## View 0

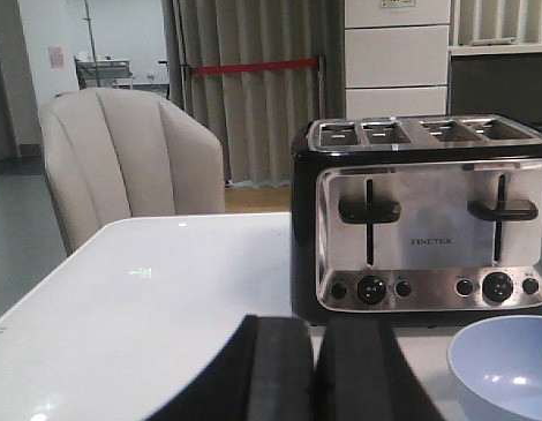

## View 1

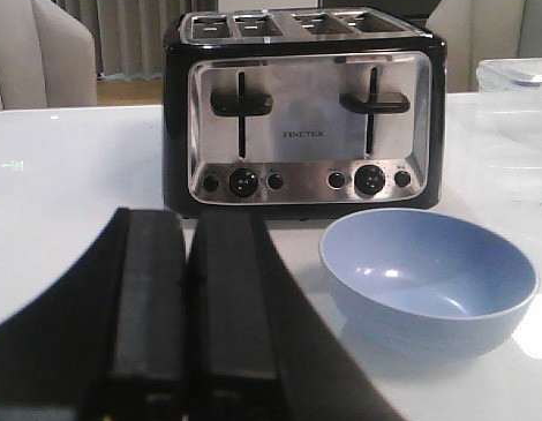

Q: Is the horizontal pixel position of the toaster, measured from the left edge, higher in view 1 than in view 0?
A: no
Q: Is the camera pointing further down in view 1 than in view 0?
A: yes
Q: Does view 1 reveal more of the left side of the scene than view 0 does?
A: no
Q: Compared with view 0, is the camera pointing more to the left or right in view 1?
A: right
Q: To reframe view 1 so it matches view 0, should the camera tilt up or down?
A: up
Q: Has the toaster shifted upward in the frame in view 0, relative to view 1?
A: no
